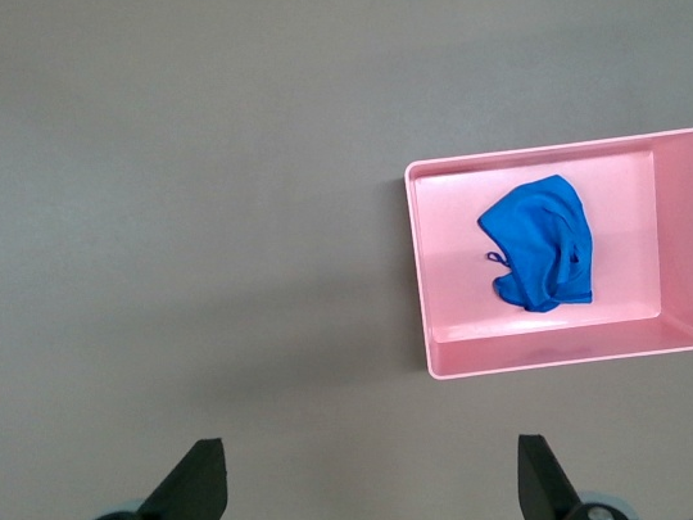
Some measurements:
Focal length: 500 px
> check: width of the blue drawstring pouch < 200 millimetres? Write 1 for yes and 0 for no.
1
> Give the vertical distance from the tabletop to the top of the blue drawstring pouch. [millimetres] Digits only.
32
